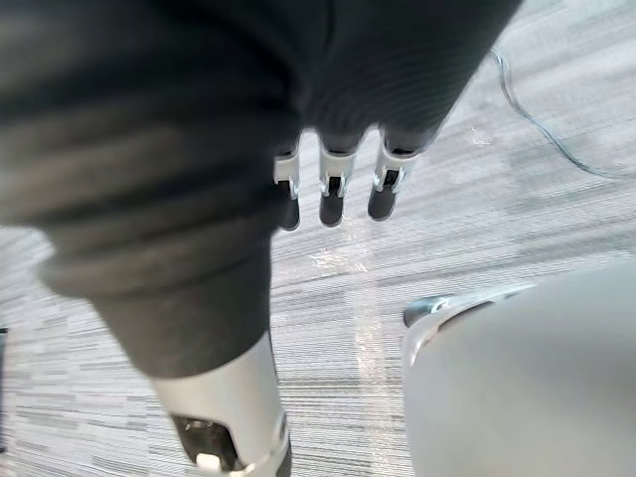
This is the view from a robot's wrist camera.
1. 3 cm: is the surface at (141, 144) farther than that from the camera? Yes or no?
yes
